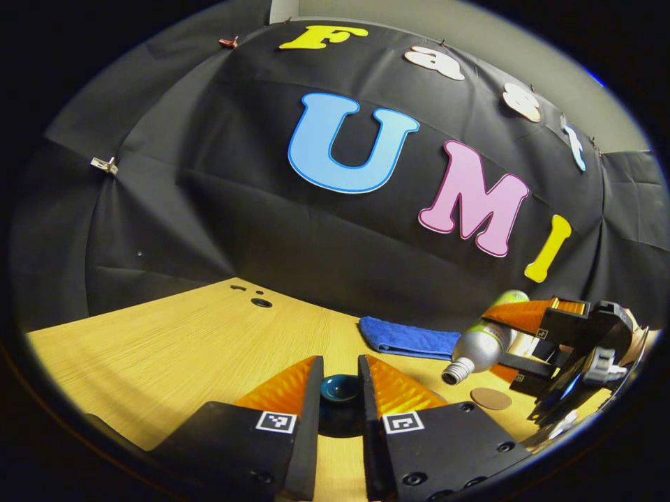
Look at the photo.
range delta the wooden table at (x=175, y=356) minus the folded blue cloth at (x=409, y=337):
-31.5 cm
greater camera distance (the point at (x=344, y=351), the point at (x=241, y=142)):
the point at (x=241, y=142)
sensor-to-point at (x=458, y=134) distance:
56.8 cm
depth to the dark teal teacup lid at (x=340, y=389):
10.6 cm
